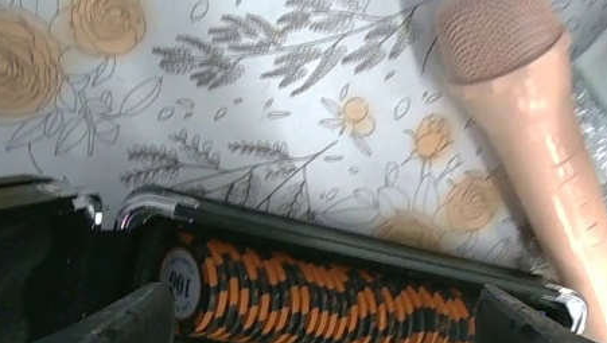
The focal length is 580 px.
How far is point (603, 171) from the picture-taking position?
285 millimetres

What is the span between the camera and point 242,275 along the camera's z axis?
0.214 metres

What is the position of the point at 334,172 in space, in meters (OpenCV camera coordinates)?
(0.014, 0.001, 0.256)

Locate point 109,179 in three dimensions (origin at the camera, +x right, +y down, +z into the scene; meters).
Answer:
(-0.078, 0.004, 0.236)

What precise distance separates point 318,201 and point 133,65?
9.4cm

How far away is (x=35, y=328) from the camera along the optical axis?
19.8 centimetres

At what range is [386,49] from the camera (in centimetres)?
25.0

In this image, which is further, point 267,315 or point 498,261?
point 498,261

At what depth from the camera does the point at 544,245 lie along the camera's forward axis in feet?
0.857

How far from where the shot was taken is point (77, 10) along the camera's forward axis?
0.223 metres

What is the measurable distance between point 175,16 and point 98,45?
0.101ft

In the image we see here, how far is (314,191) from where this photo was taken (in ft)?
0.838

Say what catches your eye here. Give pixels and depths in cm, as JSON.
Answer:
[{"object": "pink tube", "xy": [543, 148], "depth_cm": 23.2}]

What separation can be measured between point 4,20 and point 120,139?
0.057 meters

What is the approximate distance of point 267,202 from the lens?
25.2 cm

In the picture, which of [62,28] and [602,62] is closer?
[62,28]

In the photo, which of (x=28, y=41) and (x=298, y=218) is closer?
(x=28, y=41)

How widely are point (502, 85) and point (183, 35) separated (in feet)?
0.405
